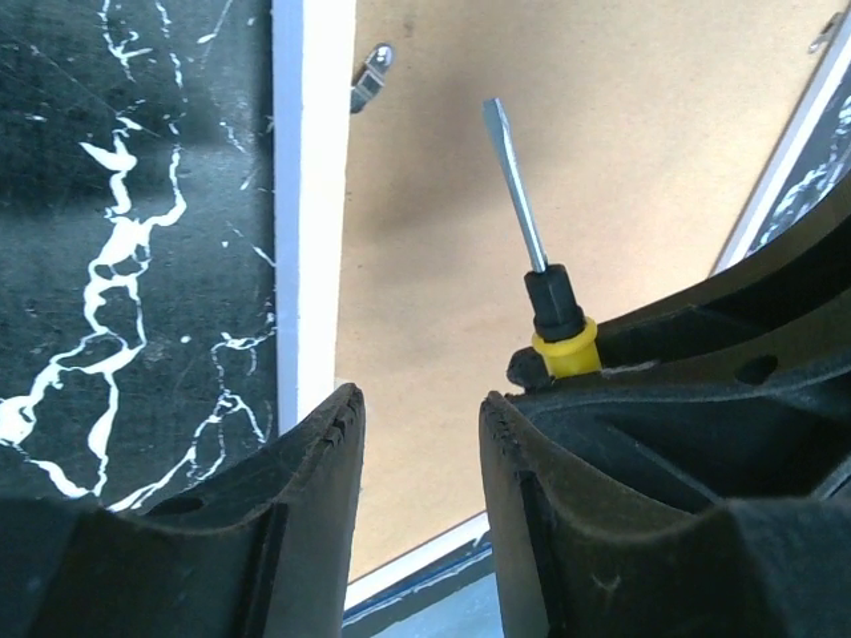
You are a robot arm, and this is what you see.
Viewing this image upside down (turned, not mirrored), which side of the small metal clip at (378, 63) is the yellow-handled screwdriver at (561, 324) on, left or right?
a. left
b. right
Answer:
a.
Turning the picture 90 degrees anticlockwise into portrait, which half would hold the yellow-handled screwdriver at (561, 324), the bottom or top?
a. bottom
b. top
Answer:
b.
